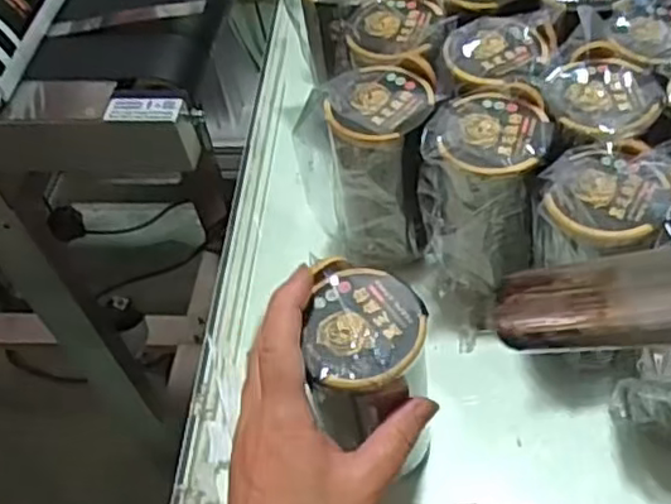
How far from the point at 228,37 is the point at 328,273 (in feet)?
3.031

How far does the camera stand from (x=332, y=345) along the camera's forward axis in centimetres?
37.0

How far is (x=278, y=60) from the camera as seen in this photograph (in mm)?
715

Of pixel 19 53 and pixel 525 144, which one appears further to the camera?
pixel 19 53

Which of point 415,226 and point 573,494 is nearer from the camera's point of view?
point 573,494

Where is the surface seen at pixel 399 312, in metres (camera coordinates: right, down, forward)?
(0.031, 0.029, 0.376)

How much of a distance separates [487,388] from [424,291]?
0.084m

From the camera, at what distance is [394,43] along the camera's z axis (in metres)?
0.499

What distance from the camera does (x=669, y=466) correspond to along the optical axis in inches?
17.62

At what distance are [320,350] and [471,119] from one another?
0.558ft

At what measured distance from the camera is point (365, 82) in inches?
18.94

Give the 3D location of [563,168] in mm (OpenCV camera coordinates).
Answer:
(128, -47, 424)

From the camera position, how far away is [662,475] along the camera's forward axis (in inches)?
17.50

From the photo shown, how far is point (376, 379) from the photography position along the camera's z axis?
0.355 metres

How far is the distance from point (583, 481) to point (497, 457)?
0.051m

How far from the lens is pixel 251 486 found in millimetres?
357

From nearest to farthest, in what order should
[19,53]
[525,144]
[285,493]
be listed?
[285,493], [525,144], [19,53]

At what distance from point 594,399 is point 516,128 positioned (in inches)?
7.01

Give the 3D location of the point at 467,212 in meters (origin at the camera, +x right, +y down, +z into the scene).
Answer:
(0.078, -0.023, 0.454)

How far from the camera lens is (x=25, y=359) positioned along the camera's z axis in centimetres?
128.8

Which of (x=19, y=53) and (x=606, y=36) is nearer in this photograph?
(x=606, y=36)

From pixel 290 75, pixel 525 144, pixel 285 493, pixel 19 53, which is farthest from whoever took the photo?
pixel 290 75

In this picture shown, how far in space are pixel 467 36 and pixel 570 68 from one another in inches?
2.93
